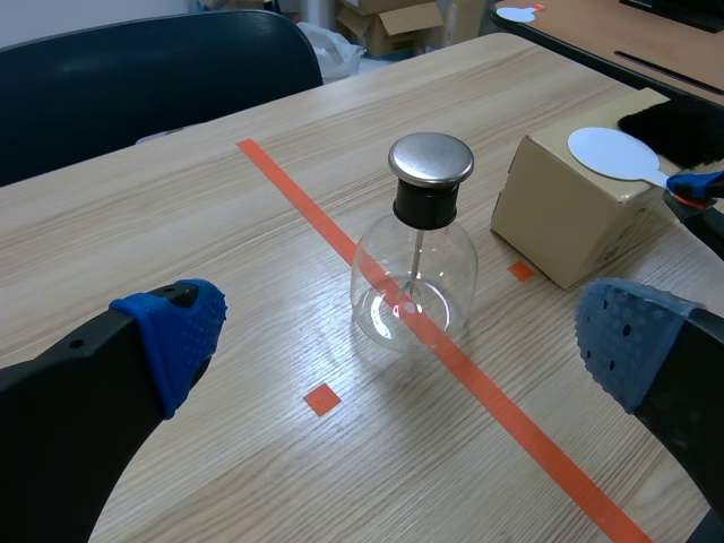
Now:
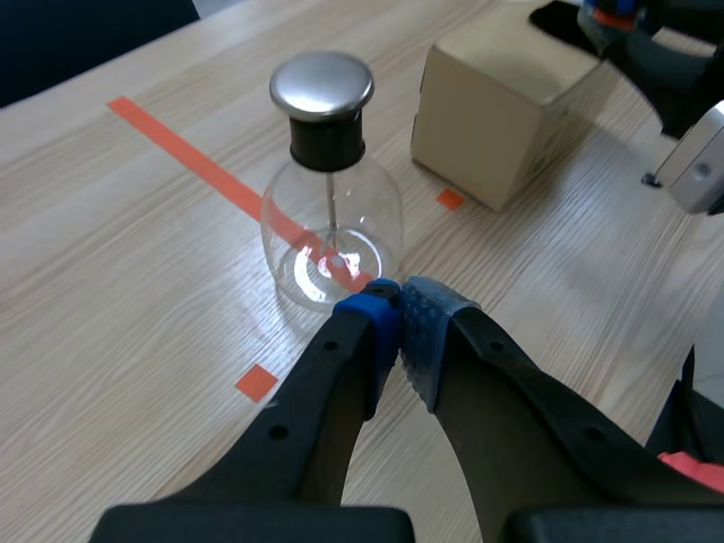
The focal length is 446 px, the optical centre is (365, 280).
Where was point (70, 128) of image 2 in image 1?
[205, 159]
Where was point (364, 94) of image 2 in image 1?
[466, 171]
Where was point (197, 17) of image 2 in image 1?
[321, 83]
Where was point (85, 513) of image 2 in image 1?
[162, 477]
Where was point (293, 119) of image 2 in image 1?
[402, 181]
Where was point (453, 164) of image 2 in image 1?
[528, 240]
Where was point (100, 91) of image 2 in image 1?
[233, 132]
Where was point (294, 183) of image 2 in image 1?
[386, 234]
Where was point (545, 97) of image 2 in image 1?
[623, 194]
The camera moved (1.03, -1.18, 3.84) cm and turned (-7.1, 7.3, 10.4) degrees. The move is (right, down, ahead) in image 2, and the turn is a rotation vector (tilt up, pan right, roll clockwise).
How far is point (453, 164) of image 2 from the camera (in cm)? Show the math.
Same point in image 1: (528, 240)
Lens distortion: small
Corrected for the turn = (528, 240) rotated by (7.1, -7.3, -10.4) degrees = (455, 163)
Disparity in x = 455 − 453 = 2 px, too small to triangulate
Depth ≈ 37.2 cm
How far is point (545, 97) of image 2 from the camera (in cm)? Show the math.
Same point in image 1: (623, 194)
Lens distortion: small
Corrected for the turn = (623, 194) rotated by (7.1, -7.3, -10.4) degrees = (536, 103)
Disparity in x = 536 − 545 = -9 px, too small to triangulate
Depth ≈ 28.9 cm
